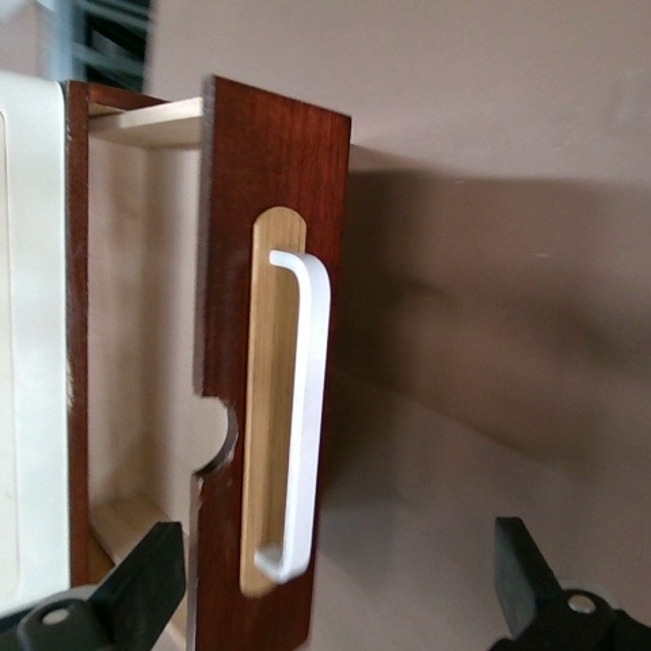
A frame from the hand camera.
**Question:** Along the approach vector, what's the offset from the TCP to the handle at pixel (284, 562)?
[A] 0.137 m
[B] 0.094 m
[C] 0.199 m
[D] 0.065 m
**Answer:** D

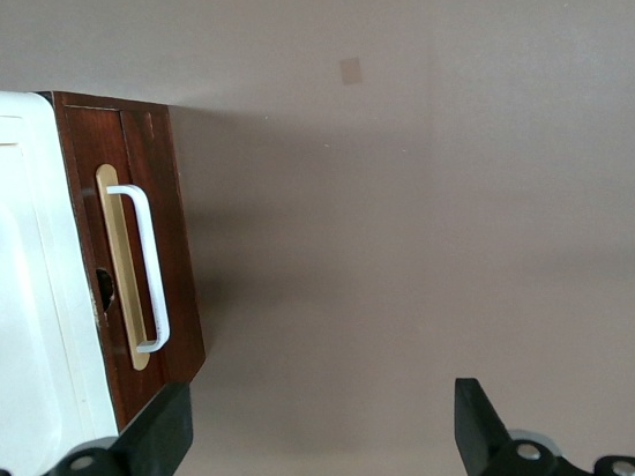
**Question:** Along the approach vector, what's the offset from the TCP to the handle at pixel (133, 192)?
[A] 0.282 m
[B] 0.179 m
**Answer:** A

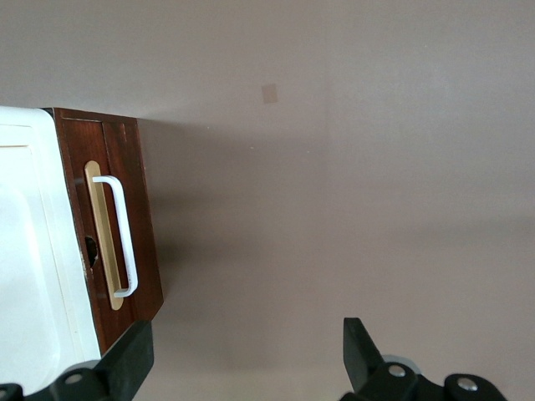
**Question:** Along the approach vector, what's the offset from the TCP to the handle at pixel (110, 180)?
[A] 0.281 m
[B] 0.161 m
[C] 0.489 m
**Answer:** A

